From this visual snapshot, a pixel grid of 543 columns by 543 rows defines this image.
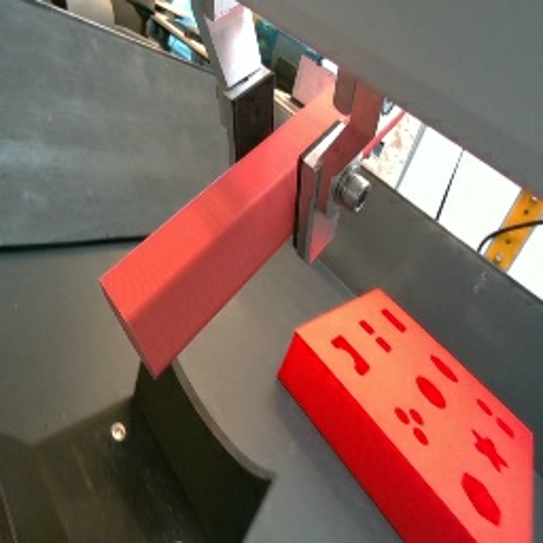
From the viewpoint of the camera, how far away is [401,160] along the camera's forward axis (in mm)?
594

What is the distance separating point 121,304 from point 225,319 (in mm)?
291

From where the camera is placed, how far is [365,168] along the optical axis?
58.6 cm

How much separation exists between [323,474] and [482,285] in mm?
356

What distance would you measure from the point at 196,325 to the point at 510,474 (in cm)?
36.5

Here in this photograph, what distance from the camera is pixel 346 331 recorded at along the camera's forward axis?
37.7cm

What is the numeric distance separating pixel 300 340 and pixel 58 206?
0.27 meters

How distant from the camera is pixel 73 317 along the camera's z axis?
294 millimetres

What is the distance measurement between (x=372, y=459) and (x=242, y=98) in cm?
26.6

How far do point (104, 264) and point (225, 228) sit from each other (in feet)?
0.97

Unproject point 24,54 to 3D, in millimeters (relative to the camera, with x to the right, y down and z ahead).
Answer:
(-252, -171, 343)

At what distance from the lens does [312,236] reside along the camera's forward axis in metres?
0.14

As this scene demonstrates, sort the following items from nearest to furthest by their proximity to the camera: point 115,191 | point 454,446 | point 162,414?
point 162,414 → point 454,446 → point 115,191

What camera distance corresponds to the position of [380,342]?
405 millimetres

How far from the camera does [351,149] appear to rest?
0.11 meters

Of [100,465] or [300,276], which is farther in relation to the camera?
[300,276]

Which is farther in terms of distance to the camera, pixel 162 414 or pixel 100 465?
pixel 162 414

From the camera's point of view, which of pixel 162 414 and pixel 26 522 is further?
pixel 162 414

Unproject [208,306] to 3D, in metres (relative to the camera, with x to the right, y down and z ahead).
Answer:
(-0.020, 0.009, 0.117)

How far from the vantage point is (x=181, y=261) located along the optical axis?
105 mm

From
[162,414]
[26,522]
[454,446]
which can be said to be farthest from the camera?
[454,446]

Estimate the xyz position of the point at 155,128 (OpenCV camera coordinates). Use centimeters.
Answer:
(-15.1, -14.8, 45.4)

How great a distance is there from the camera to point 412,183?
0.66 m
